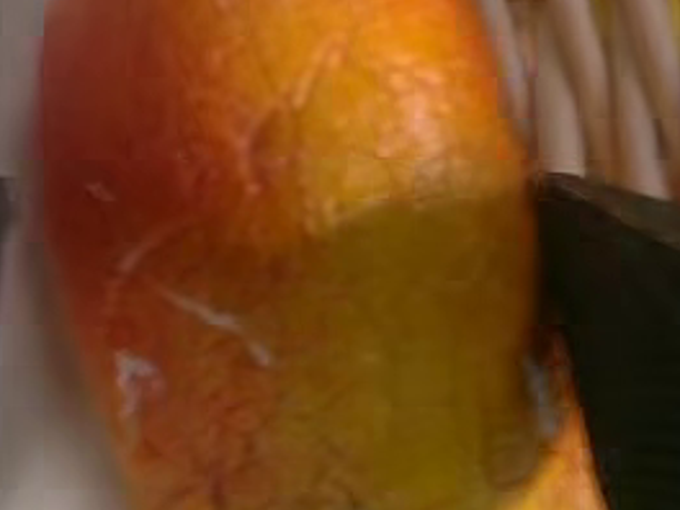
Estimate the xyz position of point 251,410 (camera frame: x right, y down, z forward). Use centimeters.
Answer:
(-0.8, 1.3, 8.7)

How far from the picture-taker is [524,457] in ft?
0.30

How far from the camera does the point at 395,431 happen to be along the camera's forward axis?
0.288 feet

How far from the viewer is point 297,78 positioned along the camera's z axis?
0.280 feet

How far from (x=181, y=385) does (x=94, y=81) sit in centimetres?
2.8

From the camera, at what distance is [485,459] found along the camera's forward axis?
91 millimetres

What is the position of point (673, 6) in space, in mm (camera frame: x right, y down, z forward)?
(37, -28, 117)

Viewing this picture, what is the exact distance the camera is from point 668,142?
118 millimetres

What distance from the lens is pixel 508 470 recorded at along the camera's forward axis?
9.2cm

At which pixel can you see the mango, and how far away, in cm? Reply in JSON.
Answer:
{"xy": [287, 276], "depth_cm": 8.5}

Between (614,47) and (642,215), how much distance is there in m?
0.04

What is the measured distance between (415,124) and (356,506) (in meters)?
0.03

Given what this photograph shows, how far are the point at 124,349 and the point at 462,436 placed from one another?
30 millimetres

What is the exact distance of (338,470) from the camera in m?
0.09

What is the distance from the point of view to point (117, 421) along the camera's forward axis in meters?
0.09
